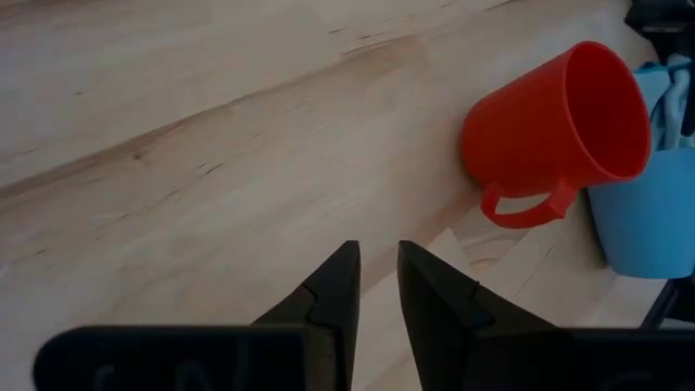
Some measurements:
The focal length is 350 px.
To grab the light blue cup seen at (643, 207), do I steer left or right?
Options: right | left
right
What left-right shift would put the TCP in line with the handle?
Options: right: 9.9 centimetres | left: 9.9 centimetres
right: 9.9 centimetres
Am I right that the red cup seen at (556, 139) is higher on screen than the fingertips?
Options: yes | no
yes
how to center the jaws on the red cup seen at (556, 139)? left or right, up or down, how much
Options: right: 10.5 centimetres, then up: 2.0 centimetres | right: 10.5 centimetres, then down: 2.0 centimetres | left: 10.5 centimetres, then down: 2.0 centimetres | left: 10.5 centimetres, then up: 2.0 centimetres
right: 10.5 centimetres, then up: 2.0 centimetres
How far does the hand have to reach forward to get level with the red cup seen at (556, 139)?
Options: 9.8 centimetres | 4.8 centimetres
9.8 centimetres
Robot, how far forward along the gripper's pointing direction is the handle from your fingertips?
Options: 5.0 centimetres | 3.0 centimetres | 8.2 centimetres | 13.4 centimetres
8.2 centimetres
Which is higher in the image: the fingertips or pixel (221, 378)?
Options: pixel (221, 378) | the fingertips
the fingertips
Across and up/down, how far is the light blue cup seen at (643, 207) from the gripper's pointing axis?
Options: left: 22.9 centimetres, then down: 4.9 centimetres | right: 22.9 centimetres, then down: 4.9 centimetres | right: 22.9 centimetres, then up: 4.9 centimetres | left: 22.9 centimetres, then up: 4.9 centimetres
right: 22.9 centimetres, then down: 4.9 centimetres
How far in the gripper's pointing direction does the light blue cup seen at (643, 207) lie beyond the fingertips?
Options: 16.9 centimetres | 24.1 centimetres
16.9 centimetres
